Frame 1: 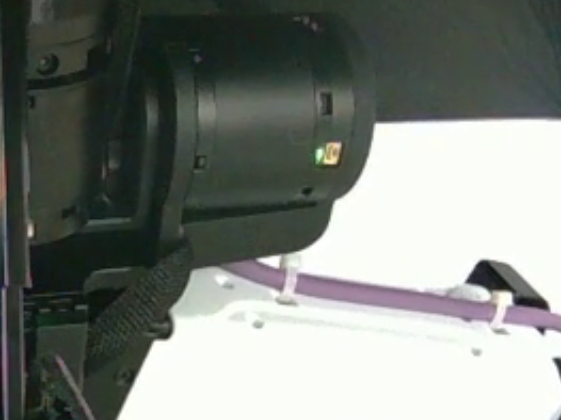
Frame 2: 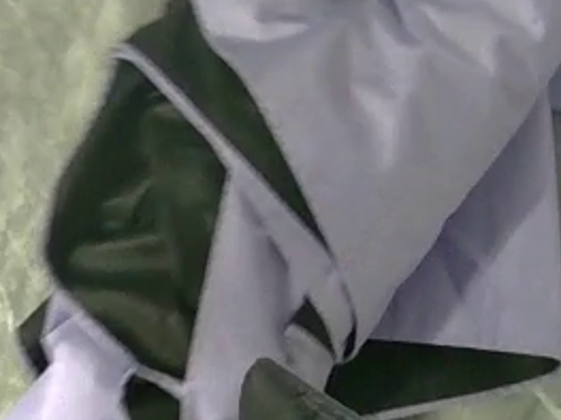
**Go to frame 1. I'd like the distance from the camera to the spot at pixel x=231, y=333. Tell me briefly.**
Maybe 304 mm.

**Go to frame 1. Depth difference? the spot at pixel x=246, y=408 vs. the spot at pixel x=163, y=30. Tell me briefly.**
68 mm more distance.

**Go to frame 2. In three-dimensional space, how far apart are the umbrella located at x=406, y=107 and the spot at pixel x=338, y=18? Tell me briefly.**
It comes to 22 mm.

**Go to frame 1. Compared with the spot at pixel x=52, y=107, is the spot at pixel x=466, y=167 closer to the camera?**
nope

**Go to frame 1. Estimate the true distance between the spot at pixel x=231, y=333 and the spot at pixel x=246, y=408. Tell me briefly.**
Best guess: 35 mm.

